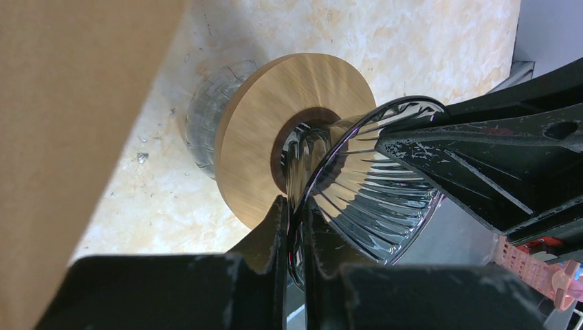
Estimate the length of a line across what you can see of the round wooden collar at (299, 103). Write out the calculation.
Actual span ≈ 10.3 cm
Opposite edges: (218, 185), (344, 60)
Span in the image = √((344 − 218)² + (185 − 60)²) = 177 px
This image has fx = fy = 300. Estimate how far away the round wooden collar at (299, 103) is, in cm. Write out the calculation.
Depth = focal length × actual span / span in the image = 300 × 10.3 / 177 = 17.5 cm
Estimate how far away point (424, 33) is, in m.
0.368
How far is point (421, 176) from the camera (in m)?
0.164
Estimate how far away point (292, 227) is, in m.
0.128
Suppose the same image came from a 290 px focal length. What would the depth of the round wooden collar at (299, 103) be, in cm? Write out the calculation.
Depth = focal length × actual span / span in the image = 290 × 10.3 / 177 = 16.9 cm
